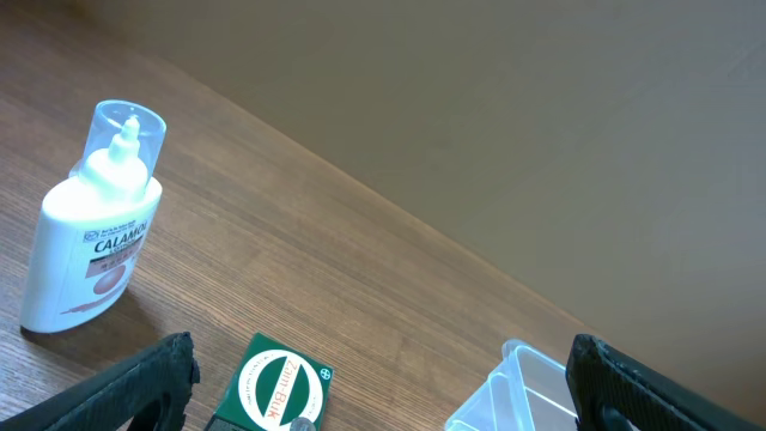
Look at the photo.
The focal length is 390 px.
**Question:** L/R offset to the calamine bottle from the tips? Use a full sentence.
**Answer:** Lining my fingers up with the calamine bottle takes a sideways move of 140mm left.

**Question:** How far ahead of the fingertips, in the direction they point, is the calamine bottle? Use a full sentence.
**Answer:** The fingertips would come level with the calamine bottle after a forward move of 93mm.

